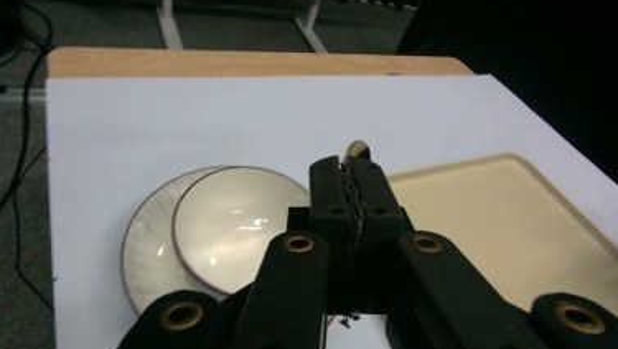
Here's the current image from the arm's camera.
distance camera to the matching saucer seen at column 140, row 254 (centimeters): 27.5
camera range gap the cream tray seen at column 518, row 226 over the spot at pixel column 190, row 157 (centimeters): 8.6
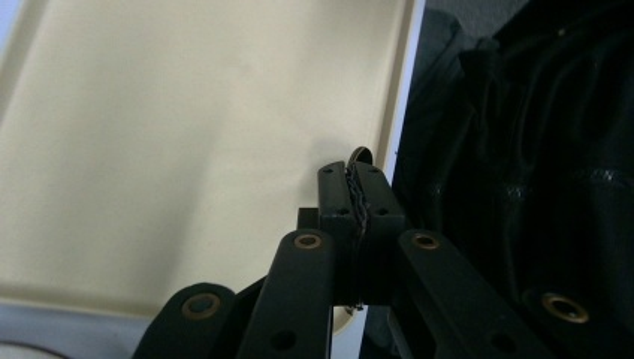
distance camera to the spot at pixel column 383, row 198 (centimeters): 8.8
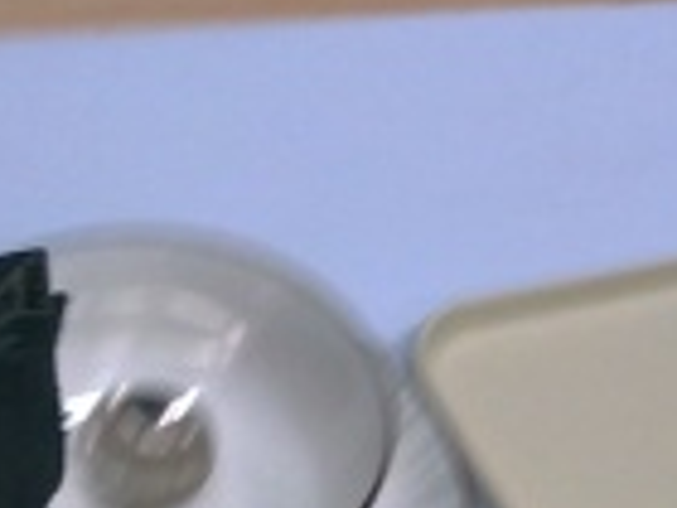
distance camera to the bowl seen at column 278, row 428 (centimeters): 27.9
